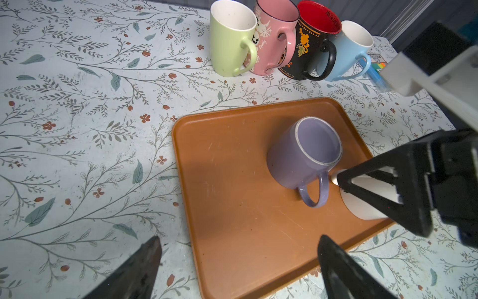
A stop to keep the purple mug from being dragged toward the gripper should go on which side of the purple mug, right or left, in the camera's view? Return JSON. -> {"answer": "left"}
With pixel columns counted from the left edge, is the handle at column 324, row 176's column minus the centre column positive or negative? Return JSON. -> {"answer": "positive"}
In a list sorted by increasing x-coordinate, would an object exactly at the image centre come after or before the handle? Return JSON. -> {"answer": "before"}
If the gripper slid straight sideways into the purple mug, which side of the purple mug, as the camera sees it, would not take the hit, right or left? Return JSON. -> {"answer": "right"}
